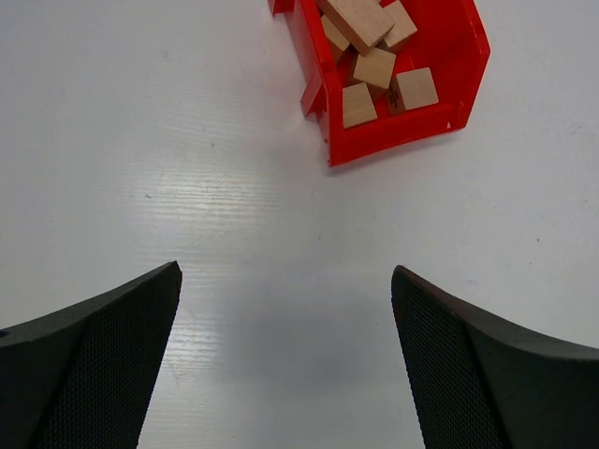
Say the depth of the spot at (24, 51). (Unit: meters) Estimated at 0.278 metres.
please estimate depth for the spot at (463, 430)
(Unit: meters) Approximately 0.082 metres.
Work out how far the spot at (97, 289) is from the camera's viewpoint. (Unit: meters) 0.279 metres from the camera.
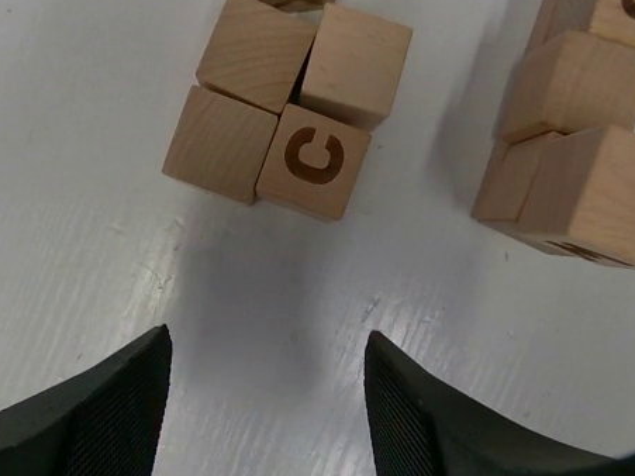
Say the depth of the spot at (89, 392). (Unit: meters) Estimated at 0.095 metres.
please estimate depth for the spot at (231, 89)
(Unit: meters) Approximately 0.177 metres.
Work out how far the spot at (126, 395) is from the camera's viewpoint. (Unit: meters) 0.106 metres from the camera.
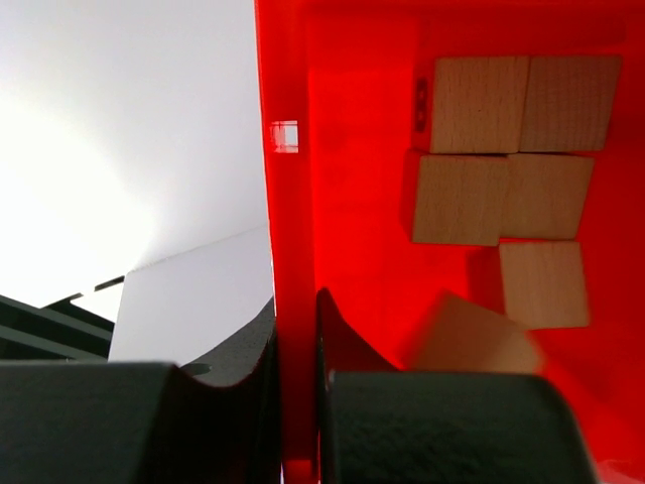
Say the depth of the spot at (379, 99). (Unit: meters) Estimated at 0.165 metres.
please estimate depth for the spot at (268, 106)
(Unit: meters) Approximately 0.082 metres.
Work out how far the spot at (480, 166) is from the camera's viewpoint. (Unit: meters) 0.160 metres from the camera.
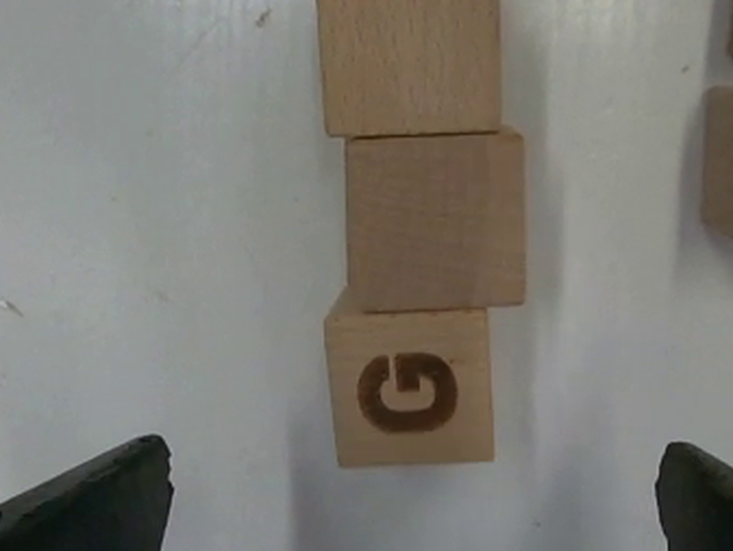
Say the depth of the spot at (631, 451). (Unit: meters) Estimated at 0.199 metres.
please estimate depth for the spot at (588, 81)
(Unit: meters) Approximately 0.184 metres.
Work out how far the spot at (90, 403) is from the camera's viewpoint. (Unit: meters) 0.210 metres from the camera.
